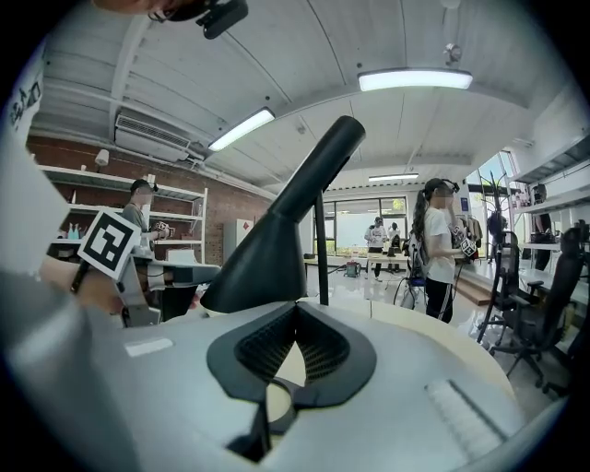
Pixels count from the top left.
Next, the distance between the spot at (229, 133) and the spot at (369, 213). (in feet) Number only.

13.6

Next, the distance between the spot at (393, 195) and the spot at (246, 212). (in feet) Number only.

14.0

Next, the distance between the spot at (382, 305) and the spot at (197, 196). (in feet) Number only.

8.9

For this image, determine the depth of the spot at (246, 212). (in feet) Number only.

11.5

